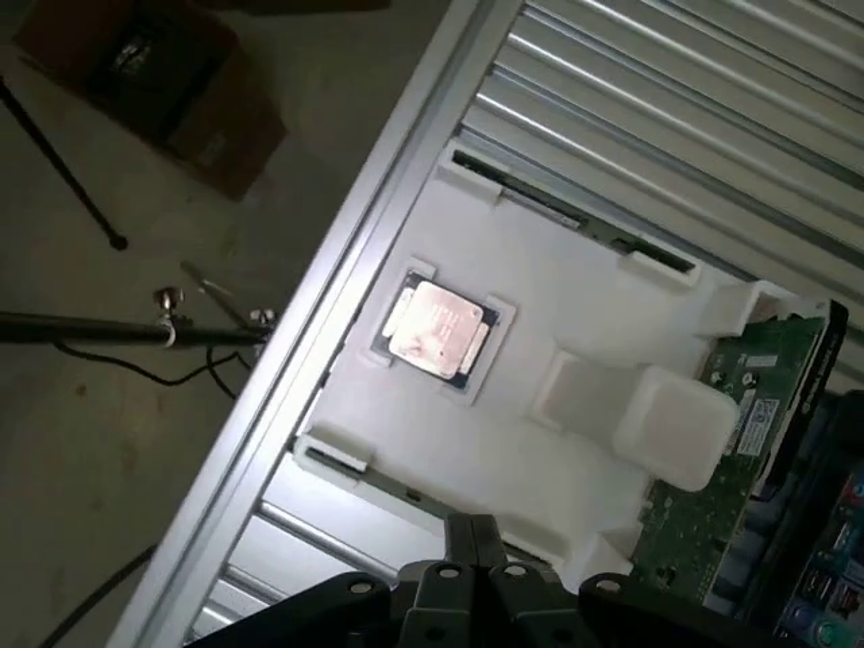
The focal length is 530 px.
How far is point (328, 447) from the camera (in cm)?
26.4
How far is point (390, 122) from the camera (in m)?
0.302
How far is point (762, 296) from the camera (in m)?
0.256
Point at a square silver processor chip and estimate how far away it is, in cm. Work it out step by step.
Position in the image: (436, 330)
Endpoints: (393, 309), (477, 351)
Apparent size = sqrt((477 - 393)**2 + (351 - 309)**2) = 94 px
Physical size ~ 4.8 cm
Depth = focal length * physical size / apparent size = 530 * 4.8 / 94 = 27.1 cm
